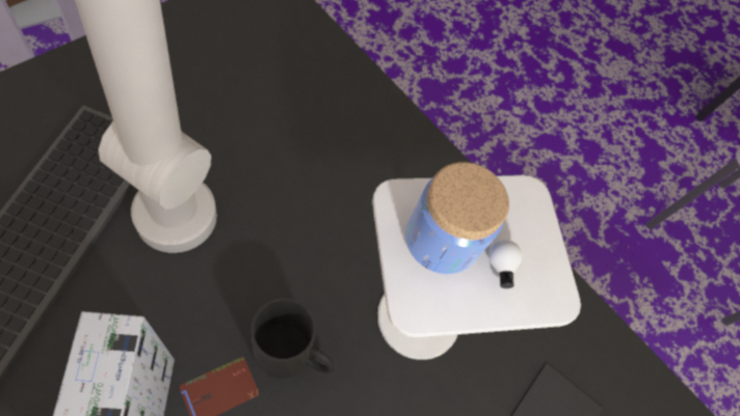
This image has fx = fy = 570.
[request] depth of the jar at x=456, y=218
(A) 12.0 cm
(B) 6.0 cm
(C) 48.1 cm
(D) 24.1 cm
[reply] C
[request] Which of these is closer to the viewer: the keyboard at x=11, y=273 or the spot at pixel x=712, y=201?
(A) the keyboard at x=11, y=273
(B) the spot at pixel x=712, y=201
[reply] A
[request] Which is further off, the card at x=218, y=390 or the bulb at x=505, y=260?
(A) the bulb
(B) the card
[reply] B
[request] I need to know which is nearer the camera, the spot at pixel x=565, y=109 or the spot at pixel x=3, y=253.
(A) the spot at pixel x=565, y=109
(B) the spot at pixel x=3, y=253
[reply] B
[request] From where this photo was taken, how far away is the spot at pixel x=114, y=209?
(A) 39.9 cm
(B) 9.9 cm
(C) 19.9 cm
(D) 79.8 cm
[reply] D
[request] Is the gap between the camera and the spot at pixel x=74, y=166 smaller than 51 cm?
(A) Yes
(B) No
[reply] B
